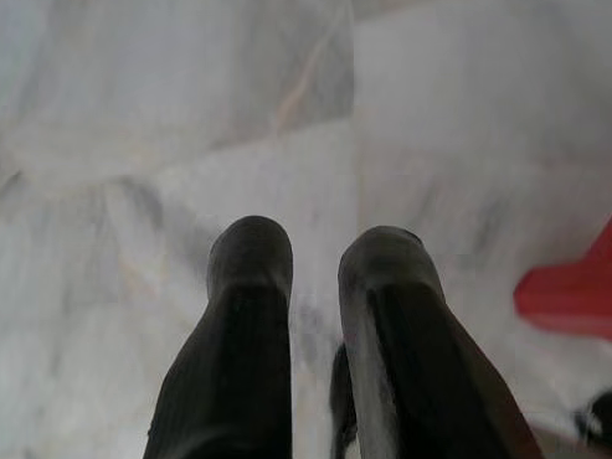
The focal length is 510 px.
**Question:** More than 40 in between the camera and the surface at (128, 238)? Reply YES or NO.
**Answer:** NO

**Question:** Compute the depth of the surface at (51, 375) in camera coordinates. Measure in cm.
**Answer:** around 64.7 cm

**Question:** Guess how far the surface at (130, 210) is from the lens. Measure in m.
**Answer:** around 0.666 m

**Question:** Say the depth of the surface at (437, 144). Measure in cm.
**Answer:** around 66.3 cm

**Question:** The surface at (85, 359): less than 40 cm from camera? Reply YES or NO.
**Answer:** NO

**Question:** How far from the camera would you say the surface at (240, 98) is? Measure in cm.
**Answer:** around 68.0 cm

